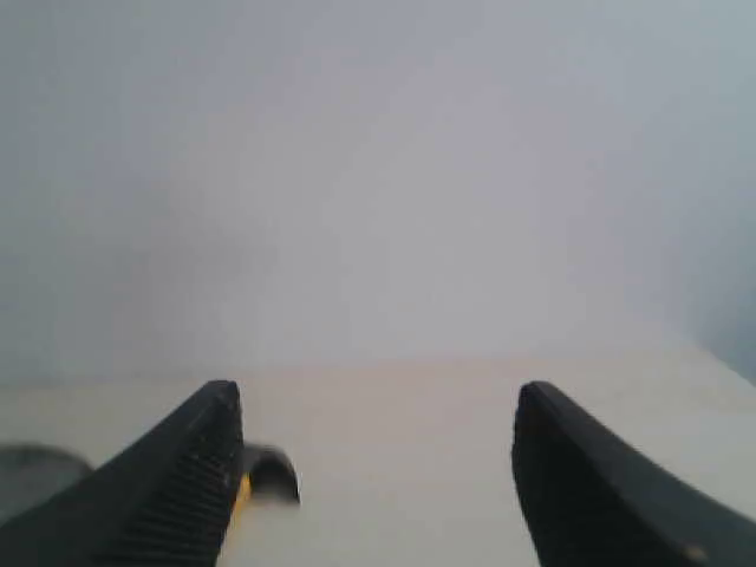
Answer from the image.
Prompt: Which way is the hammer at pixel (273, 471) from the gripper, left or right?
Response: left

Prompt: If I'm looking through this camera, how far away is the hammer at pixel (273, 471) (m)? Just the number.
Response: 0.500

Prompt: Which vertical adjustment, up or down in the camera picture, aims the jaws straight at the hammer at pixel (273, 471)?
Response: down

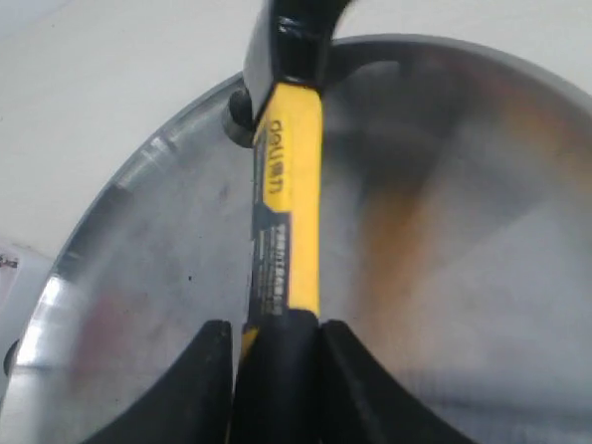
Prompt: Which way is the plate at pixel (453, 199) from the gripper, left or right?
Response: right

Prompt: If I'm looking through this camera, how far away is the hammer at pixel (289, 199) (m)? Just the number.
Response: 0.108

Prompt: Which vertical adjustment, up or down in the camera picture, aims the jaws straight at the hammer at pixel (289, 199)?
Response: up

